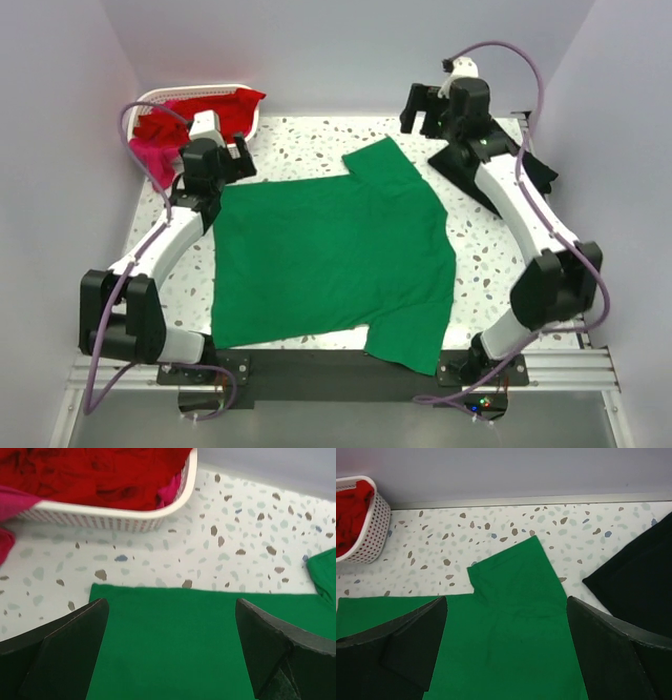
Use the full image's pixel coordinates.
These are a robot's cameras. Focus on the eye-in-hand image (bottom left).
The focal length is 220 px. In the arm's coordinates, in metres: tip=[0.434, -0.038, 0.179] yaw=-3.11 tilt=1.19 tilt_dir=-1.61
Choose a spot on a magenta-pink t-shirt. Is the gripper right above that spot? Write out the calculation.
Magenta-pink t-shirt: at (11, 498)
Where the gripper would land: (152, 624)
Gap right in the image ≈ -0.169 m
Gap up in the image ≈ 0.126 m
Image right, in the arm's axes = (cos(yaw), sin(yaw)) = (cos(-3.11), sin(-3.11)) = (-1.000, -0.032)
Image up, in the arm's axes = (-sin(yaw), cos(yaw)) = (0.032, -1.000)
Move = gap right · image right + gap up · image up = -0.169 · (-1.000, -0.032) + 0.126 · (0.032, -1.000) = (0.173, -0.121) m
Goal = tip + move = (0.434, -0.038) + (0.173, -0.121) = (0.607, -0.159) m
Distance to move = √(0.173² + (-0.121)²) = 0.211 m
Lined up (within 0.02 m)? 0.211 ≥ 0.02, so no
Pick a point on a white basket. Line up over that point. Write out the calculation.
White basket: at (112, 518)
Where the gripper would land: (152, 624)
Gap right in the image ≈ -0.063 m
Gap up in the image ≈ 0.132 m
Image right, in the arm's axes = (cos(yaw), sin(yaw)) = (cos(-3.11), sin(-3.11)) = (-1.000, -0.032)
Image up, in the arm's axes = (-sin(yaw), cos(yaw)) = (0.032, -1.000)
Move = gap right · image right + gap up · image up = -0.063 · (-1.000, -0.032) + 0.132 · (0.032, -1.000) = (0.067, -0.130) m
Goal = tip + move = (0.434, -0.038) + (0.067, -0.130) = (0.501, -0.168) m
Distance to move = √(0.067² + (-0.130)²) = 0.146 m
Lined up to begin with (within 0.02 m)? 0.146 ≥ 0.02, so no
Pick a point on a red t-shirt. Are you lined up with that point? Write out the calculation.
Red t-shirt: at (101, 464)
Where the gripper would land: (152, 624)
Gap right in the image ≈ -0.090 m
Gap up in the image ≈ 0.225 m
Image right, in the arm's axes = (cos(yaw), sin(yaw)) = (cos(-3.11), sin(-3.11)) = (-1.000, -0.032)
Image up, in the arm's axes = (-sin(yaw), cos(yaw)) = (0.032, -1.000)
Move = gap right · image right + gap up · image up = -0.090 · (-1.000, -0.032) + 0.225 · (0.032, -1.000) = (0.097, -0.222) m
Goal = tip + move = (0.434, -0.038) + (0.097, -0.222) = (0.531, -0.260) m
Distance to move = √(0.097² + (-0.222)²) = 0.242 m
Lined up (within 0.02 m)? 0.242 ≥ 0.02, so no
